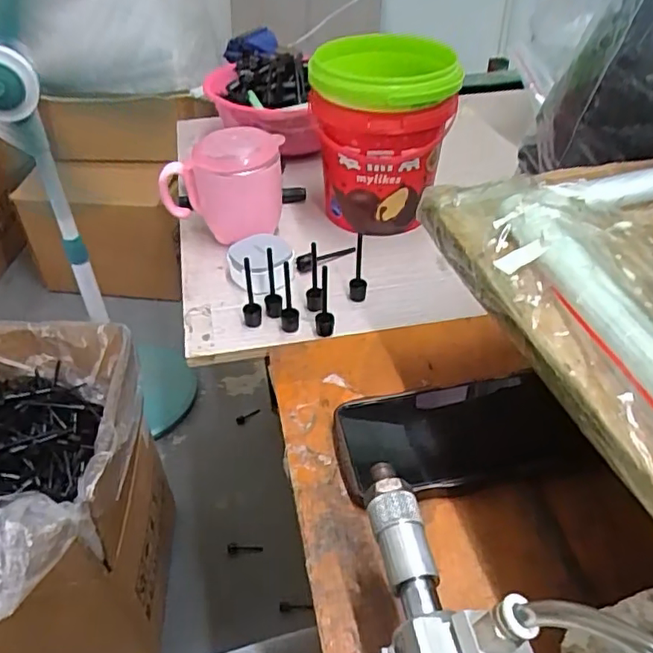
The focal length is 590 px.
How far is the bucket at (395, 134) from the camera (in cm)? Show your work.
Endpoints: (386, 34), (386, 236)
True size ≈ 19.5 cm
Size in the image = 236 - 34 = 202 px
Distance = focal length × true size / size in the image = 590 × 19.5 / 202 = 57.0 cm
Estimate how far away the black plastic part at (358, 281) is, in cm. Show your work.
Endpoints: (361, 233), (354, 302)
True size ≈ 5.8 cm
Size in the image = √((361 - 354)² + (302 - 233)²) = 69 px
Distance = focal length × true size / size in the image = 590 × 5.8 / 69 = 49.6 cm
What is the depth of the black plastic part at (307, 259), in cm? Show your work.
Endpoints: (296, 267), (355, 247)
True size ≈ 5.8 cm
Size in the image = √((355 - 296)² + (267 - 247)²) = 62 px
Distance = focal length × true size / size in the image = 590 × 5.8 / 62 = 55.2 cm
